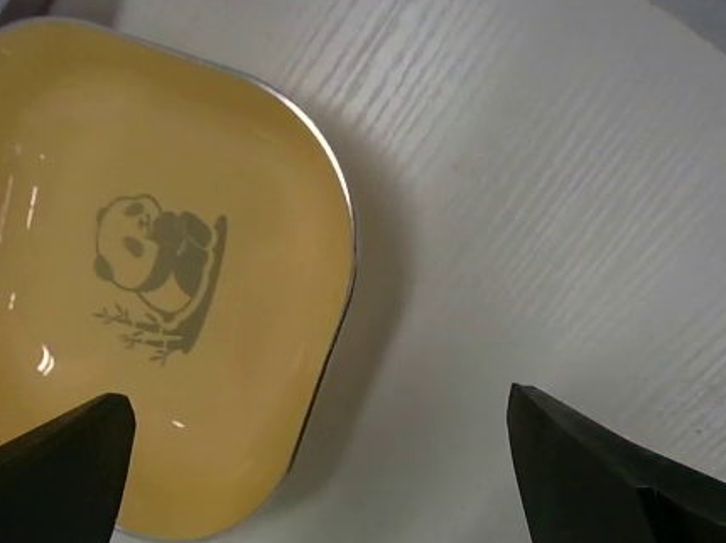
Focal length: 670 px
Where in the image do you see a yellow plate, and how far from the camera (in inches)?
x=19, y=247, 9 inches

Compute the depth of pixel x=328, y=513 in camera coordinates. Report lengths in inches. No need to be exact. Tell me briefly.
Pixel x=328, y=513 is at a depth of 9 inches.

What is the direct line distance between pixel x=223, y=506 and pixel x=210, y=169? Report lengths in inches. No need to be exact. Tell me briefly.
The vector from pixel x=223, y=506 to pixel x=210, y=169 has a length of 4 inches.

